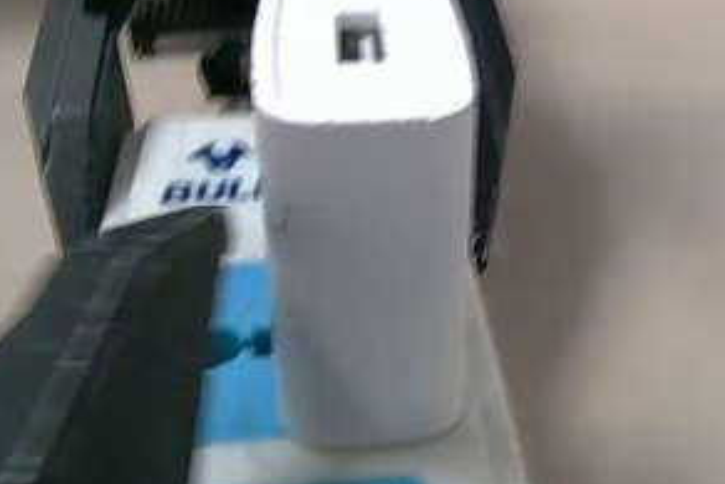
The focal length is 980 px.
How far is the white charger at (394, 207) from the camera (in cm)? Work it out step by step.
True size ≈ 2.4 cm
Edge pixels: (264, 207), (470, 207)
Size in pixels = 470 − 264 = 206 px
Distance = focal length × true size ÷ size in pixels = 980 × 2.4 ÷ 206 = 11.4 cm
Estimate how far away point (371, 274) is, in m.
0.118
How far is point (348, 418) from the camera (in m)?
0.125
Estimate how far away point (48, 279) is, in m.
0.075
